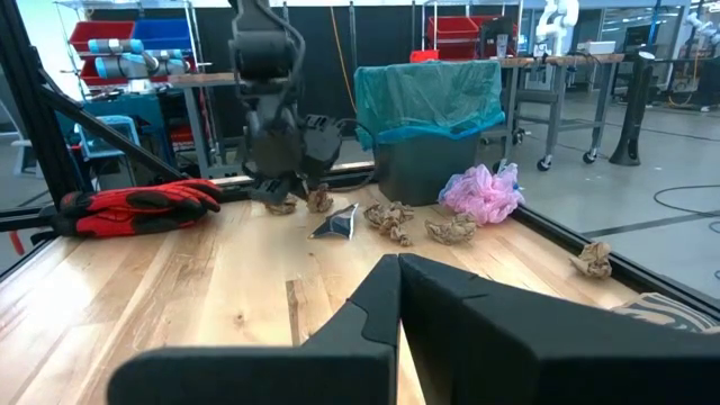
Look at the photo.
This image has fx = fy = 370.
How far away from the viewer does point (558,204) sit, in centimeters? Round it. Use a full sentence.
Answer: Point (558,204) is at a depth of 256 centimeters.
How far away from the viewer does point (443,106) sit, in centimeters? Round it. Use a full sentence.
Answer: Point (443,106) is at a depth of 57 centimeters.
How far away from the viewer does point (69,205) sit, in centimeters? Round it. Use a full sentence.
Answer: Point (69,205) is at a depth of 58 centimeters.
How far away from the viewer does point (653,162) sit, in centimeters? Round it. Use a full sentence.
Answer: Point (653,162) is at a depth of 330 centimeters.
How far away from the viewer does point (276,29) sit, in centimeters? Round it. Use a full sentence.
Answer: Point (276,29) is at a depth of 44 centimeters.
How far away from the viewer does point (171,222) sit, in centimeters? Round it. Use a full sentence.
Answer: Point (171,222) is at a depth of 59 centimeters.
